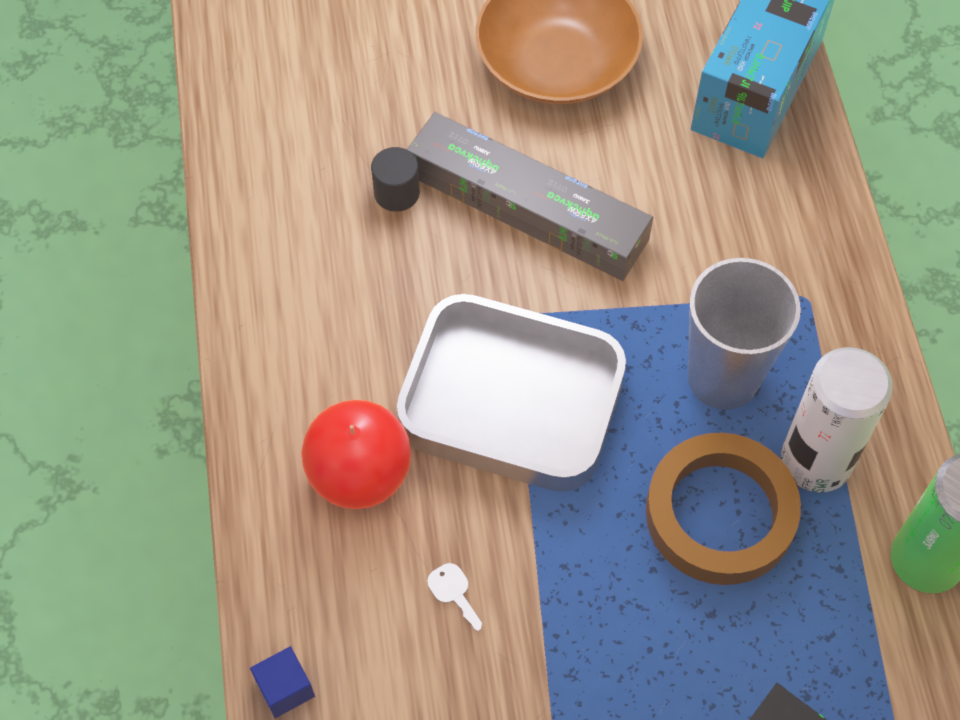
- What distance separates the cylinder at (x=395, y=179) from the camera?
- About 1.23 m.
- How much distance separates the camera from pixel (x=714, y=185)?
- About 1.28 m.
- Camera-to-pixel (x=667, y=127) range?
- About 1.30 m.
- what is distance of the box at (x=758, y=71) to the camera
- About 1.23 m.
- The cylinder at (x=395, y=179) to the box at (x=758, y=71), how far?
- About 0.30 m.
- Estimate the depth separation of pixel (x=10, y=18) relative to the bowl at (x=559, y=46).
- About 0.79 m.
- How far off is the can at (x=836, y=418) from whoever took this picture?
- About 1.04 m.
